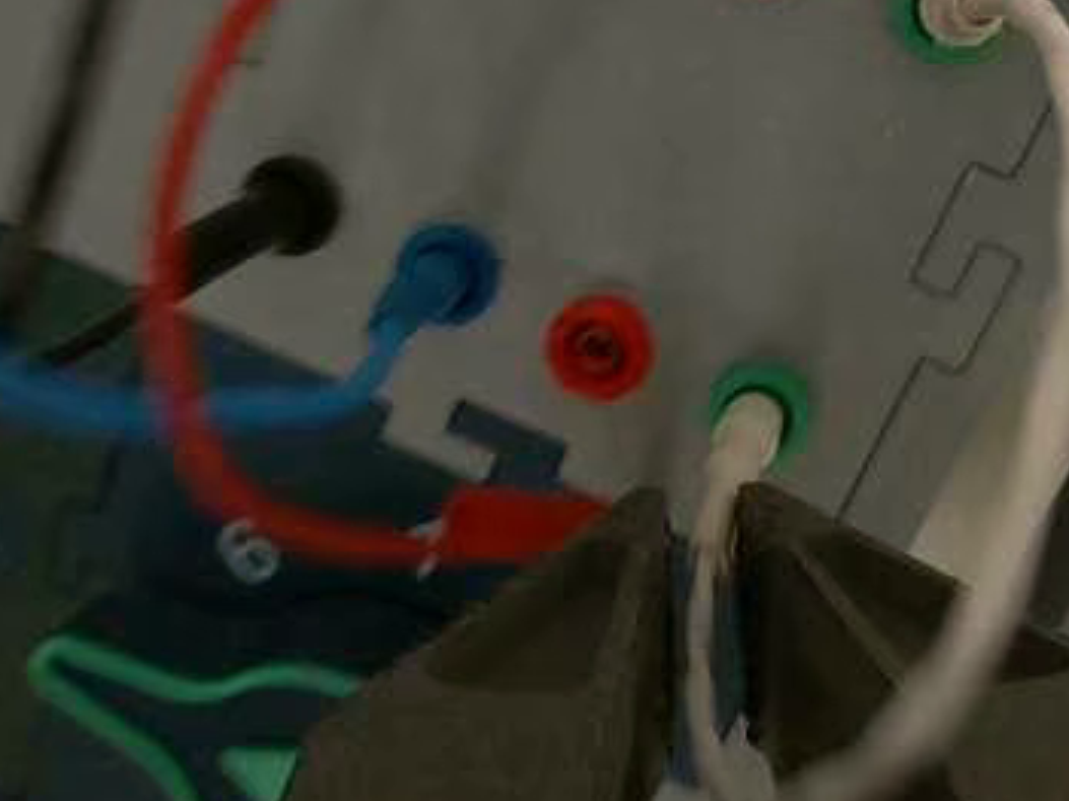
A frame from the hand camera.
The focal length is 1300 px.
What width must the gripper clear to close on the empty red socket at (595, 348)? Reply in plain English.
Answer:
The width across the empty red socket at (595, 348) works out to 1.4 centimeters.
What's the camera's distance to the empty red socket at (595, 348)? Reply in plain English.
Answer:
In this image, the depth of the empty red socket at (595, 348) is roughly 16.3 centimeters.
